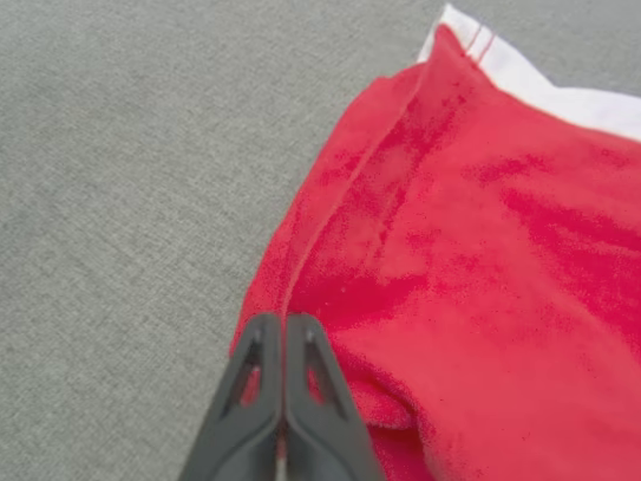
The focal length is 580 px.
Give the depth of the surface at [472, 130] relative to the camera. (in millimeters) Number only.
178

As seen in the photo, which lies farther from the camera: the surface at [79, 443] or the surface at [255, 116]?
surface at [255, 116]

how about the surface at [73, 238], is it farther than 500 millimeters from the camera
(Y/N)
N

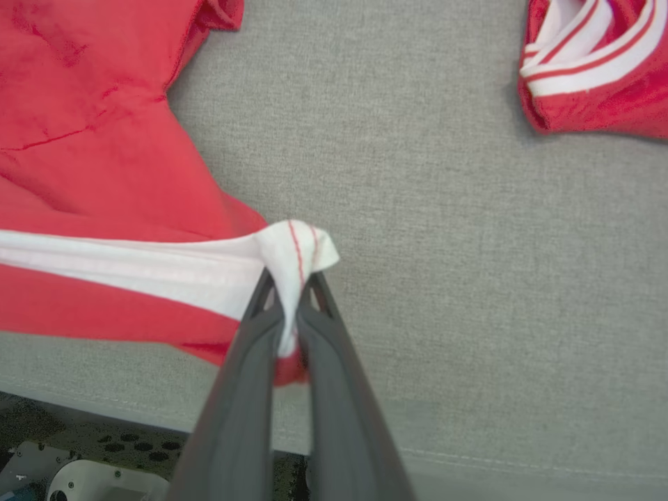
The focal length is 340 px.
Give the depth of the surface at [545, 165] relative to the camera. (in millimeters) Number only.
202

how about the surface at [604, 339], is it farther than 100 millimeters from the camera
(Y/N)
Y

